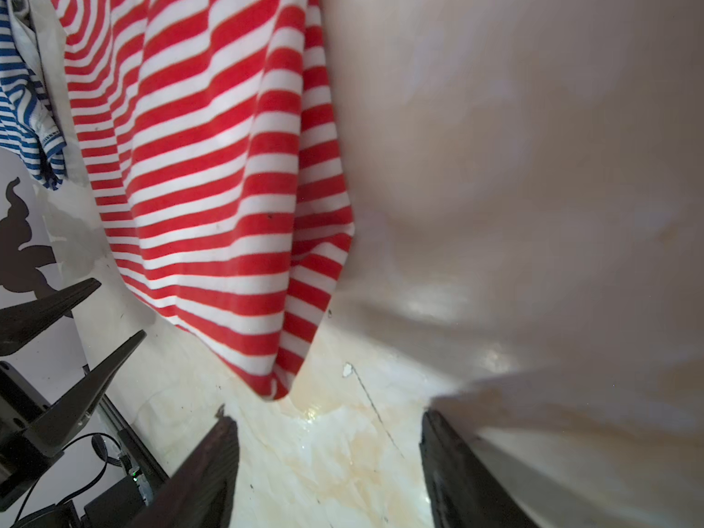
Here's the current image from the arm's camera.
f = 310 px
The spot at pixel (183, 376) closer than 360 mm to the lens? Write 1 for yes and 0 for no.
1
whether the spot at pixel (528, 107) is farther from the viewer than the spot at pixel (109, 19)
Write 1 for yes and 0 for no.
0
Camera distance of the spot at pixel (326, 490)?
Roughly 147 mm.
